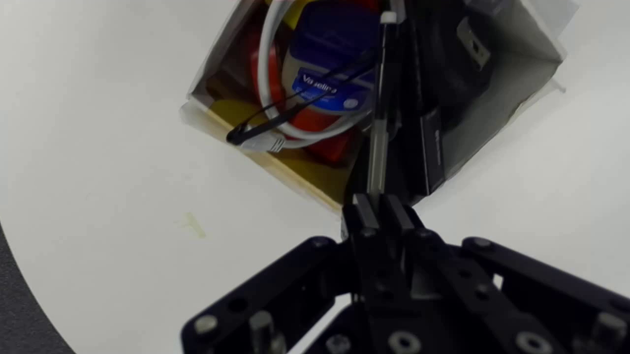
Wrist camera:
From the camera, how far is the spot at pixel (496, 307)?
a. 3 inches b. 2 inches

a. 3 inches

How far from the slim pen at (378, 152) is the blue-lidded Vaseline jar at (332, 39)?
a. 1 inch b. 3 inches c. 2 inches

b. 3 inches

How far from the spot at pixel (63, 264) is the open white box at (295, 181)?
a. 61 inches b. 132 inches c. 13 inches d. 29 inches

c. 13 inches

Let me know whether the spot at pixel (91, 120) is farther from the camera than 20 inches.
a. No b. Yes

a. No

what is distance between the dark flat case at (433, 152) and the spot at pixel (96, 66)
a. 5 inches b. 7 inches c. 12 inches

c. 12 inches

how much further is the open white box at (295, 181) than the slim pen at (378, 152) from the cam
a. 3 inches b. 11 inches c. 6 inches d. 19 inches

a. 3 inches

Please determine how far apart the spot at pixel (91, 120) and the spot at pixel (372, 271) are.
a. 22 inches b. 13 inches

b. 13 inches

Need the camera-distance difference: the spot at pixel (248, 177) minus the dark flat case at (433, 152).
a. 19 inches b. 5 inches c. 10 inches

b. 5 inches

